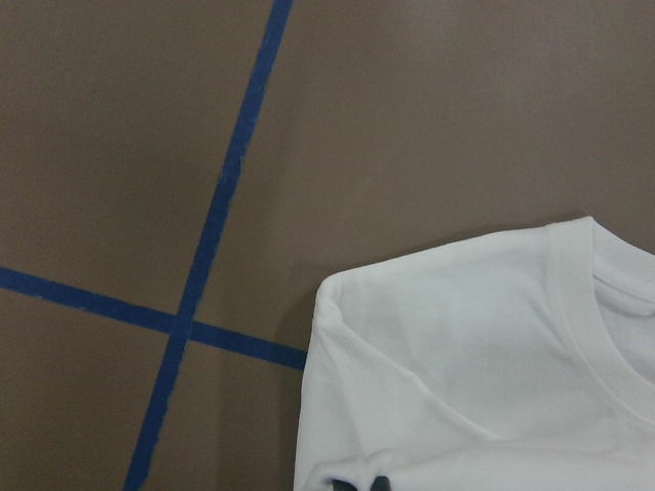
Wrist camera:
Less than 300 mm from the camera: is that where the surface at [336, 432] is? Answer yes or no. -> Yes
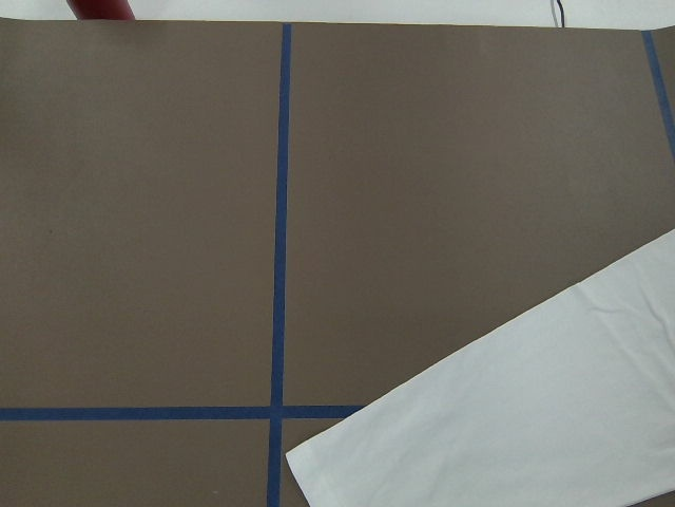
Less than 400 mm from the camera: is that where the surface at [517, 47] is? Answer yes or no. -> No
